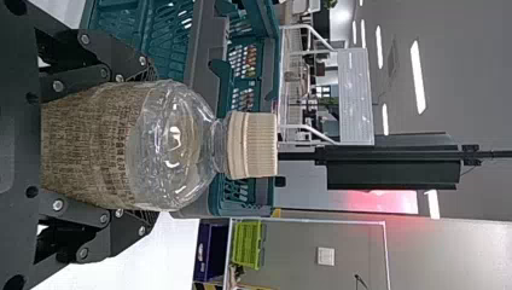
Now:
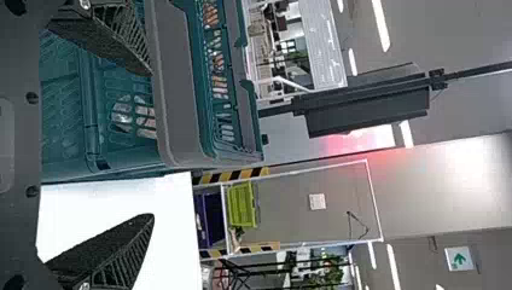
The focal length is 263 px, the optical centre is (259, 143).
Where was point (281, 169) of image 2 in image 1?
[294, 215]
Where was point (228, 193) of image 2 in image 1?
[236, 228]
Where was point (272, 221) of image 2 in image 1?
[275, 267]
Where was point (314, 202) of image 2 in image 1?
[322, 256]
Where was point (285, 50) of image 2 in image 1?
[319, 94]
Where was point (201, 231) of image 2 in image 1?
[200, 262]
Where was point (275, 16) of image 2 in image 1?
[315, 61]
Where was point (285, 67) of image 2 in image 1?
[317, 110]
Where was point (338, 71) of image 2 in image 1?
[367, 129]
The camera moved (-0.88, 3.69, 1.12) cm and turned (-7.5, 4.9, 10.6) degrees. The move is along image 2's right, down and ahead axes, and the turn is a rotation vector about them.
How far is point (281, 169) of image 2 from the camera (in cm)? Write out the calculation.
In image 1: (294, 215)
Lens distortion: small
With the camera's turn undone = (294, 215) rotated by (7.5, -4.9, -10.6) degrees = (280, 173)
Parallax in y = 173 - 169 = 4 px, too small to triangulate
Depth ~ 232.4 cm
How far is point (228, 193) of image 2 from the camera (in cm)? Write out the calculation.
In image 1: (236, 228)
Lens distortion: small
With the camera's turn undone = (236, 228) rotated by (7.5, -4.9, -10.6) degrees = (227, 197)
Parallax in y = 197 - 193 = 4 px, too small to triangulate
Depth ~ 203.8 cm
